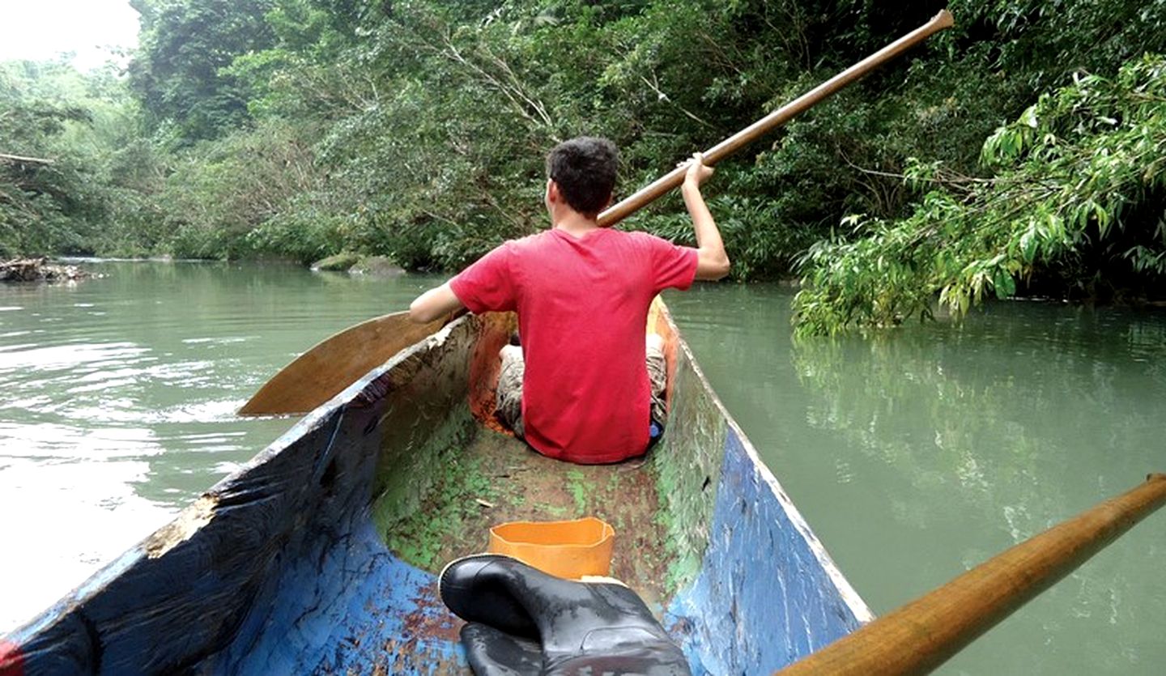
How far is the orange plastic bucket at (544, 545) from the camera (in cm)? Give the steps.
Edge pixels: (488, 551), (614, 544)
Physical size ≈ 26.2 cm
Size in the image = sqrt((614 - 488)^2 + (551 - 544)^2) = 126 px
Focal length ≈ 820 px
Distance from the camera = focal length * physical size / size in the image = 820 * 26.2 / 126 = 170.5 cm
